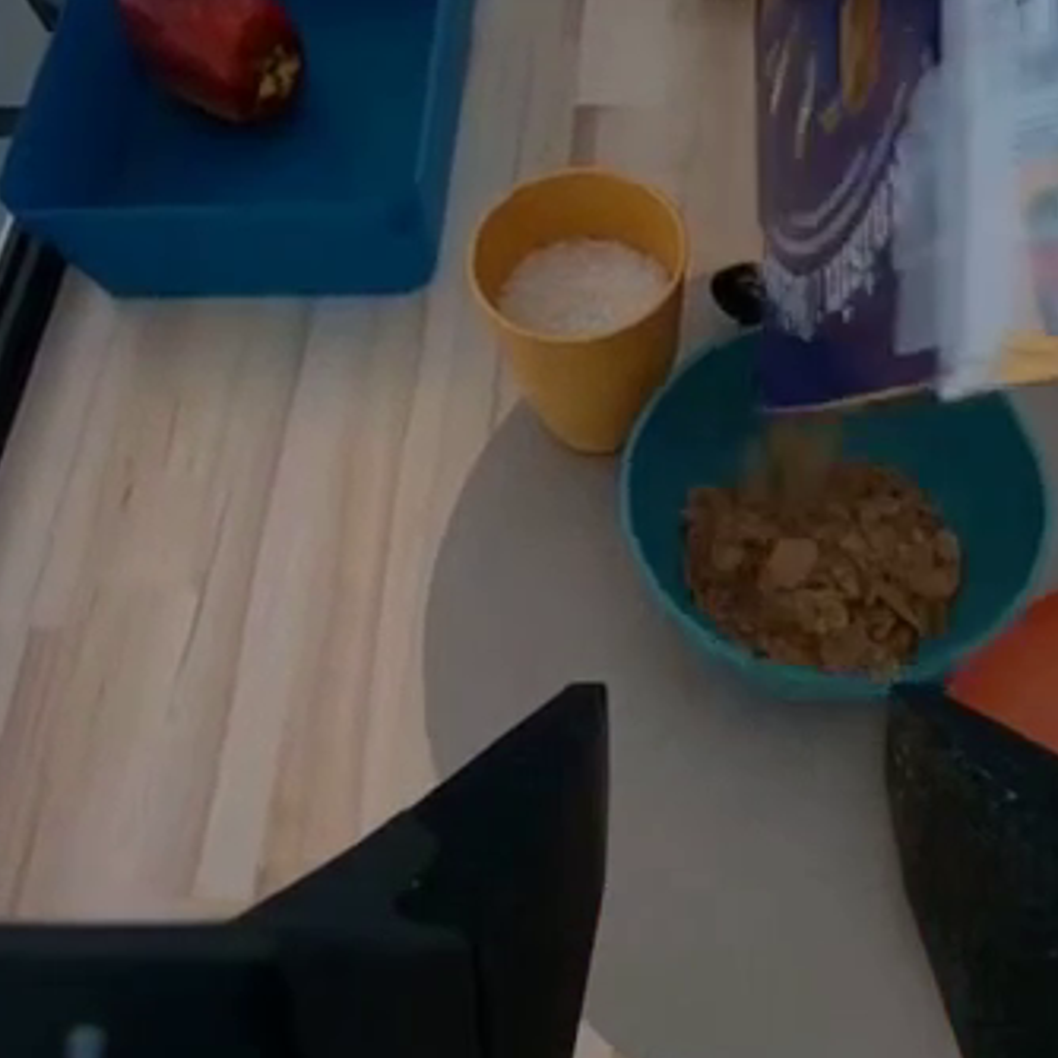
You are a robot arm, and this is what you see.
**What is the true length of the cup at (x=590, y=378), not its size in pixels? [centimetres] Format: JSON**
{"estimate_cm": 11.1}

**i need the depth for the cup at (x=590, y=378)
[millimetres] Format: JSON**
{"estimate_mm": 380}

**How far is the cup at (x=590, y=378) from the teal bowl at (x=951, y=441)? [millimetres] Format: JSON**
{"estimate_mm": 140}

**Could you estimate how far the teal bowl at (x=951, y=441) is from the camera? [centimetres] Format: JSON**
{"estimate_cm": 39.4}

